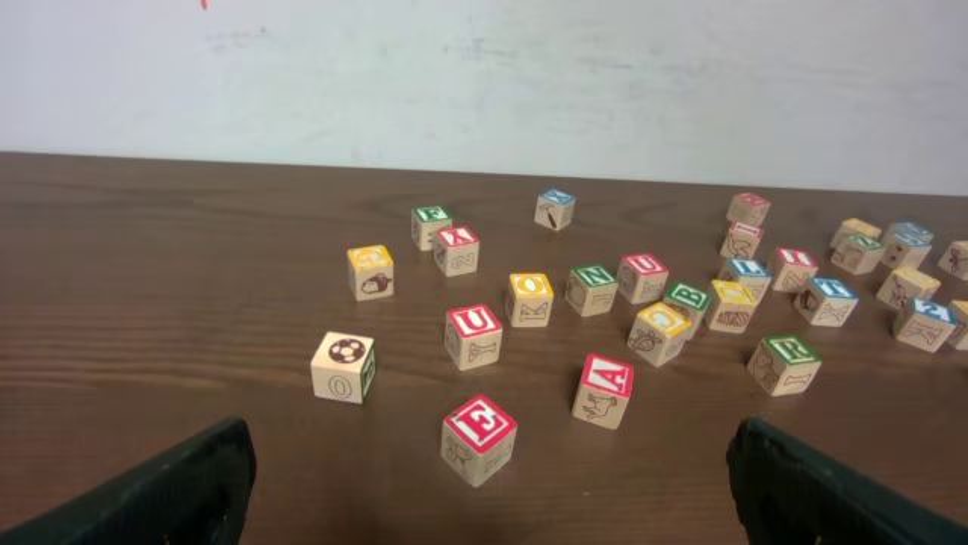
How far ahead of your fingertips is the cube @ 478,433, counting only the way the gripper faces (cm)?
Approximately 12.4 cm.
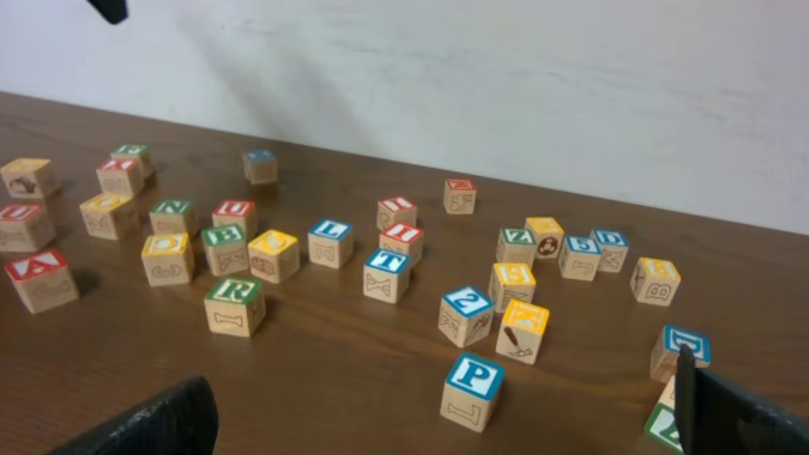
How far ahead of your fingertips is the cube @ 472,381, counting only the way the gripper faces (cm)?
Approximately 14.6 cm.
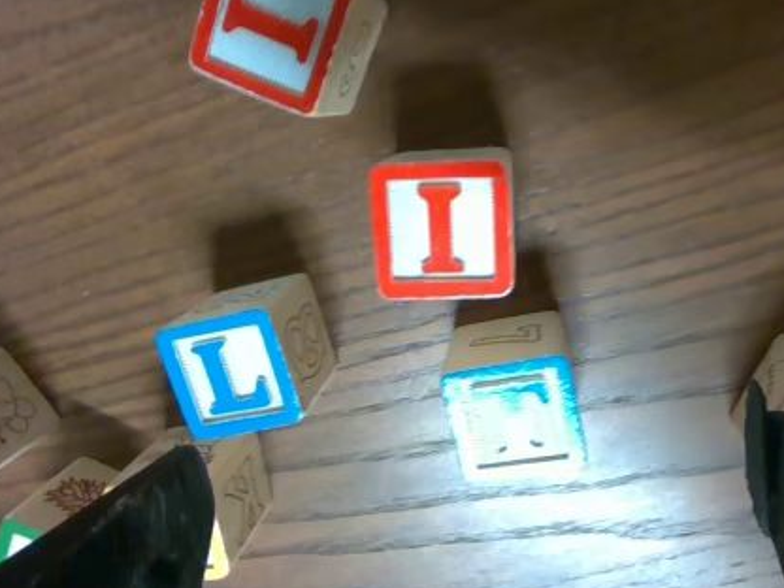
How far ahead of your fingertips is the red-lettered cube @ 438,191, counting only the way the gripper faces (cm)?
Approximately 5.2 cm.
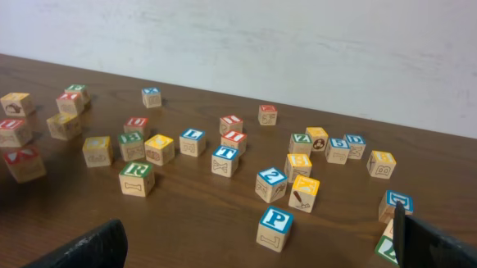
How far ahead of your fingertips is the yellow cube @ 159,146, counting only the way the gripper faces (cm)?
Approximately 26.5 cm.
